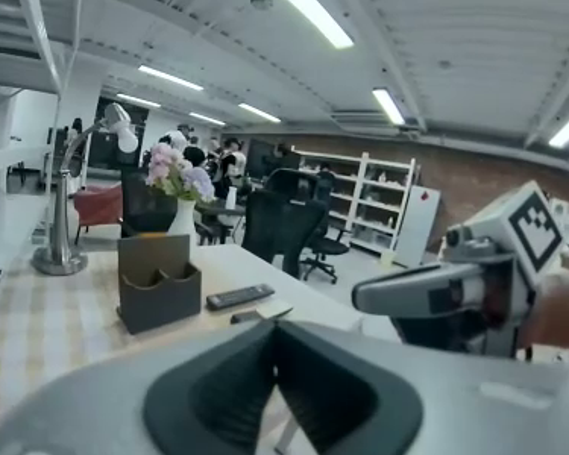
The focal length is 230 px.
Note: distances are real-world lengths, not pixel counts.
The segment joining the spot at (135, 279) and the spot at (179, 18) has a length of 318 cm.
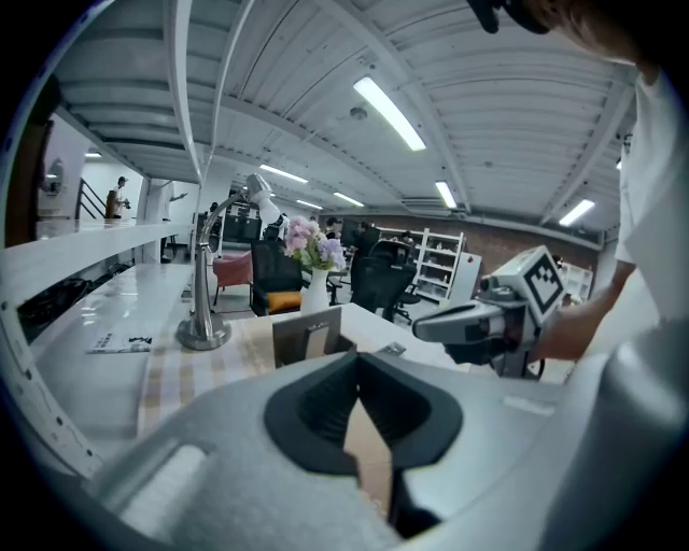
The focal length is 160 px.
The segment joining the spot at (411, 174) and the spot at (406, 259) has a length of 300 cm.
